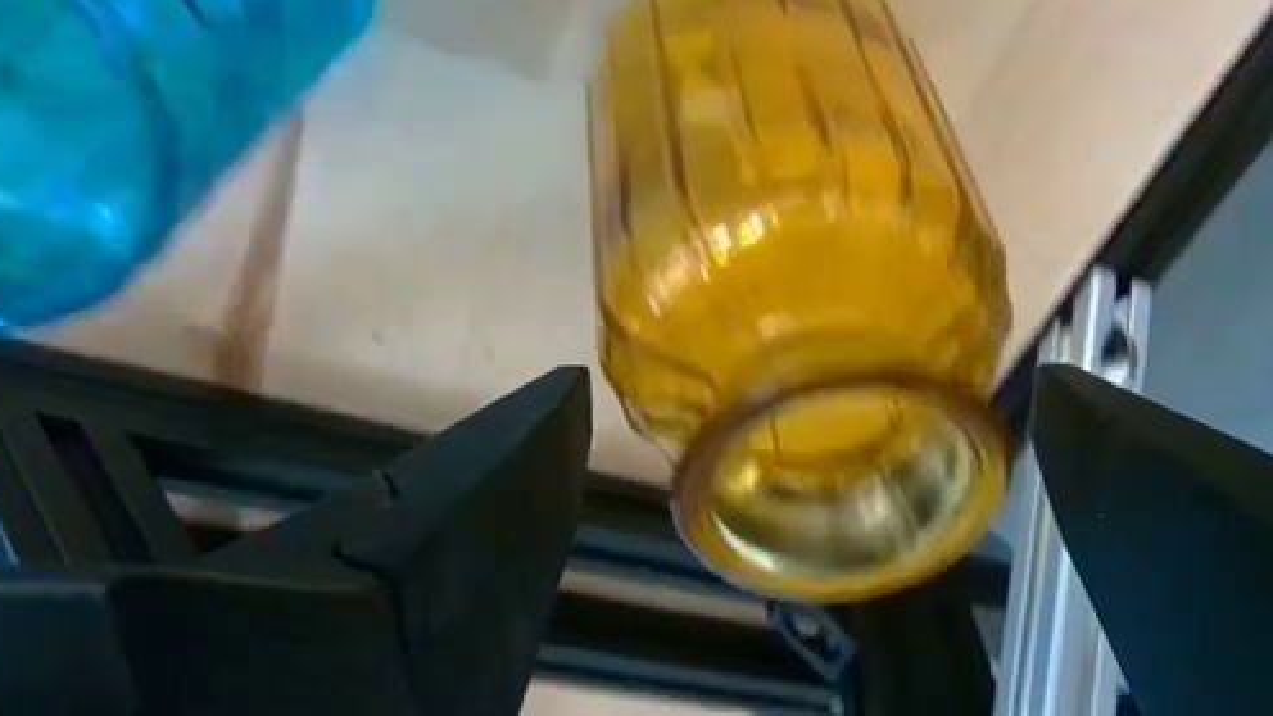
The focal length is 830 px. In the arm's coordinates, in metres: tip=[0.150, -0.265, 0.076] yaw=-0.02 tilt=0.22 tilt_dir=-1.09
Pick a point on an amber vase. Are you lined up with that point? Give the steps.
Amber vase: pixel (794, 370)
Where the gripper would land: (823, 406)
Offset right in the picture ≈ -0.006 m
Offset up in the picture ≈ 0.017 m
Picture right, in the arm's axes = (cos(yaw), sin(yaw)) = (cos(-0.02), sin(-0.02)) = (1.000, -0.020)
Picture up, in the arm's axes = (-sin(yaw), cos(yaw)) = (0.020, 1.000)
Move = offset right × picture right + offset up × picture up = -0.006 × (1.000, -0.020) + 0.017 × (0.020, 1.000) = (-0.006, 0.017) m
Goal = tip + move = (0.150, -0.265) + (-0.006, 0.017) = (0.144, -0.248) m
Length of the move = √((-0.006)² + 0.017²) = 0.018 m
Lined up (within 0.02 m)? 0.018 < 0.02, so yes
